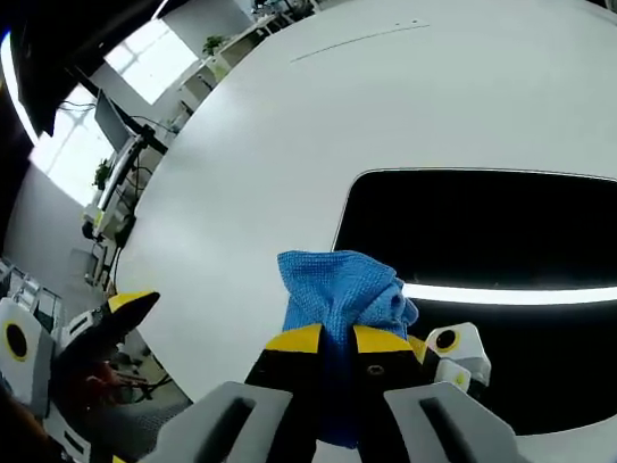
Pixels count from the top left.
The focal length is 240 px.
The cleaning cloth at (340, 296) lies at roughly 11 centimetres from the camera.
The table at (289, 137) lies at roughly 26 centimetres from the camera.
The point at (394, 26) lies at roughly 29 centimetres from the camera.
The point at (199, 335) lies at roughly 20 centimetres from the camera.
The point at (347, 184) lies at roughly 18 centimetres from the camera.
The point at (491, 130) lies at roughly 13 centimetres from the camera.
